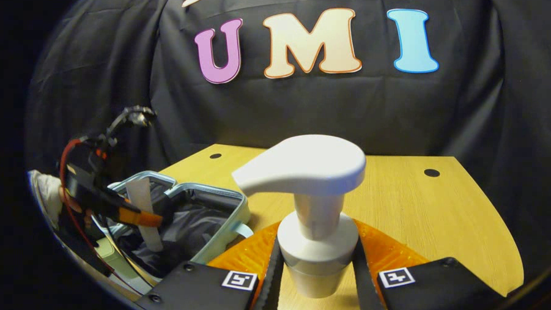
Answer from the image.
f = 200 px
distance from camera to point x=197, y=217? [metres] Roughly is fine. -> ~0.44m
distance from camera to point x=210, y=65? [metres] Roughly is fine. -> ~0.78m
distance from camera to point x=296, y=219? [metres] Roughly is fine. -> ~0.12m
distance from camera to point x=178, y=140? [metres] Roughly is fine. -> ~1.03m
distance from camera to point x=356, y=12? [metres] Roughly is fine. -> ~0.50m
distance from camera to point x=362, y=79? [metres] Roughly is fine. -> ~0.60m
